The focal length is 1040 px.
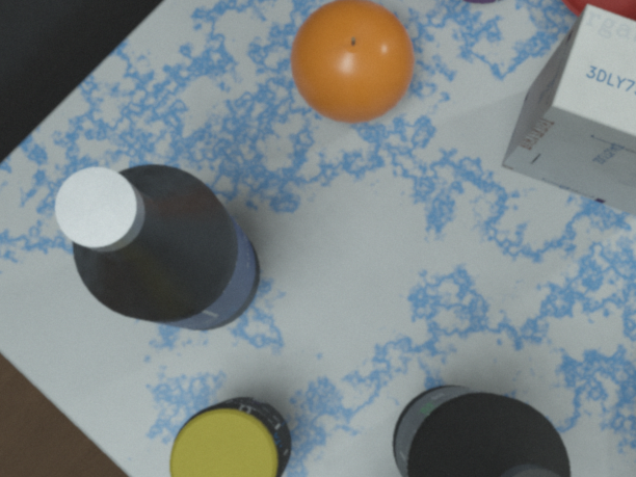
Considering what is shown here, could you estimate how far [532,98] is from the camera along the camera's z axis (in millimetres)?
644

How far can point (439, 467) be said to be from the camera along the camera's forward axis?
0.47 meters

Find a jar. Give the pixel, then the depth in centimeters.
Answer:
(231, 453), 55.4 centimeters

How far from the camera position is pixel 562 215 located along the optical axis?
68.9 cm

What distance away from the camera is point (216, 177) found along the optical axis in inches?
27.43

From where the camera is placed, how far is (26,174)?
70.0 centimetres

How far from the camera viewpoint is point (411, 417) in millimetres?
595

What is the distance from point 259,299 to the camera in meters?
0.69

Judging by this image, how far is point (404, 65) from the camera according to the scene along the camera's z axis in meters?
0.64

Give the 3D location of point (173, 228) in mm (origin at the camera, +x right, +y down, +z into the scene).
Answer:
(-63, -5, 458)

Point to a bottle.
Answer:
(158, 246)

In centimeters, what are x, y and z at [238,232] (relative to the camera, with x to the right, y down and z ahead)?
(-4.3, -0.3, 56.1)

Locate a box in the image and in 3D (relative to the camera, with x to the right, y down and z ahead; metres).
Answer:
(632,114), at (0.160, -0.063, 0.522)
